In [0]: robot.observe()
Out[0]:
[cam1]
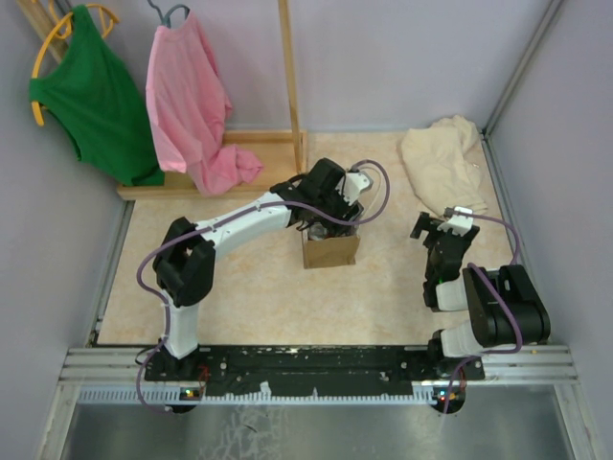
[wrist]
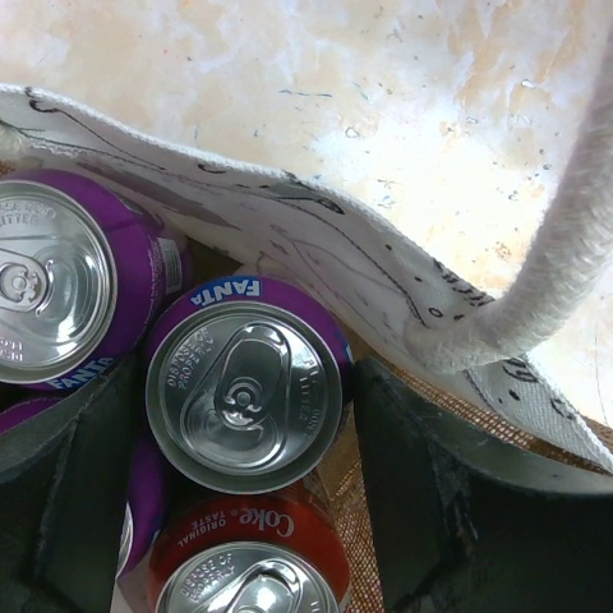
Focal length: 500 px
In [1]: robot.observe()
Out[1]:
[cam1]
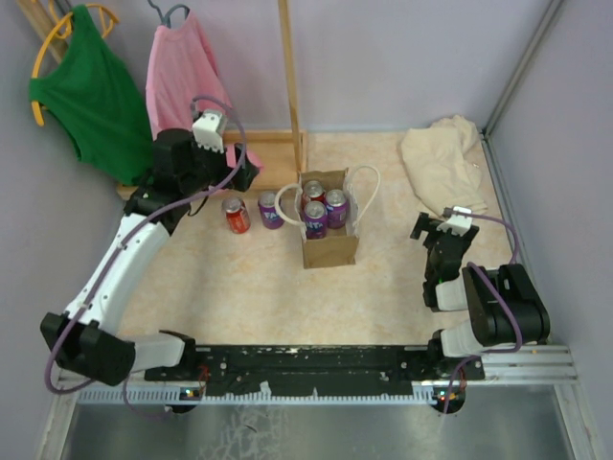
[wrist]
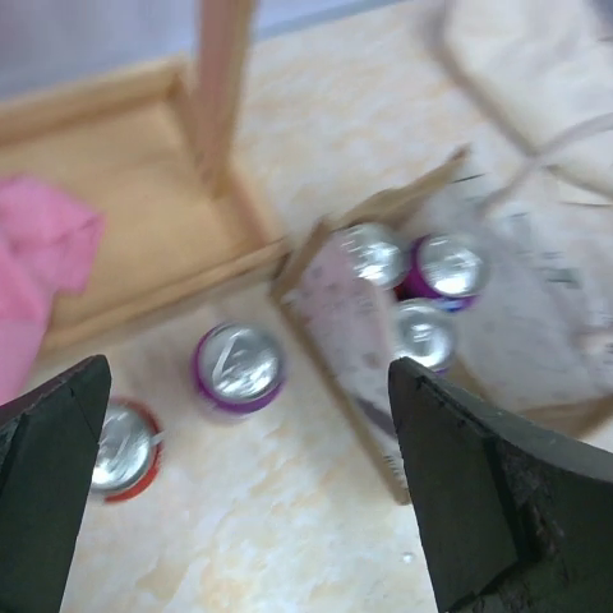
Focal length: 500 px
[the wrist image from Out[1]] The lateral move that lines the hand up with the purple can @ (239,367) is 0.007m to the left.
